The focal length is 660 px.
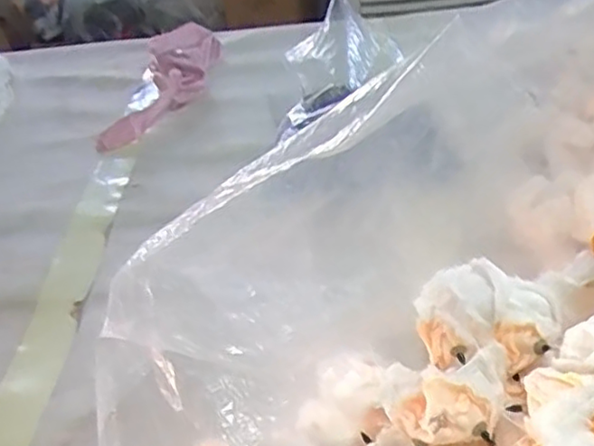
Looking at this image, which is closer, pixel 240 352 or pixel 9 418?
pixel 240 352

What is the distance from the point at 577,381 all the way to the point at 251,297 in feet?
0.537

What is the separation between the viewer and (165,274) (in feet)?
1.131

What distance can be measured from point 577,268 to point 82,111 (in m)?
0.647

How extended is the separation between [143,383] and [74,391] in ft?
0.520

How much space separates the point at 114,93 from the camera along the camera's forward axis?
84.2cm

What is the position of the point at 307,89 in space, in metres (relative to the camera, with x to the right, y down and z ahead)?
(0.012, -0.152, 0.752)

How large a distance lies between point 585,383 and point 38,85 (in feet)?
2.630

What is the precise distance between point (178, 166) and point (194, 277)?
38.5 centimetres

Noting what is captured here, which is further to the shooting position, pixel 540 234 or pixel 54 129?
pixel 54 129

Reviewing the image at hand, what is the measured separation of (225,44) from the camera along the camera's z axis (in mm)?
980

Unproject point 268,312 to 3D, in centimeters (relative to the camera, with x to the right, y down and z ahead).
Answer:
(-1.5, 4.9, 35.7)

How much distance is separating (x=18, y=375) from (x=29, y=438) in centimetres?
6.6

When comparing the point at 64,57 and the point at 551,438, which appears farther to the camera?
the point at 64,57

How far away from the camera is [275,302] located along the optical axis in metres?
0.360

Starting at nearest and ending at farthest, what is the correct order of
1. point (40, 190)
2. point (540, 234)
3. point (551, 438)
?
1. point (551, 438)
2. point (540, 234)
3. point (40, 190)

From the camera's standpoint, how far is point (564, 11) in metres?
0.361

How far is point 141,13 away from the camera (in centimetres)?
252.4

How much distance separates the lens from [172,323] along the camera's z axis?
34.5cm

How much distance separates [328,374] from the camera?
401mm

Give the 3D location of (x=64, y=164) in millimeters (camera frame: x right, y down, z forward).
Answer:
(-263, -66, 749)

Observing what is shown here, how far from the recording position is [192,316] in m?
0.343

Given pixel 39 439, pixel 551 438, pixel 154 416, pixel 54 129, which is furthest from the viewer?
pixel 54 129
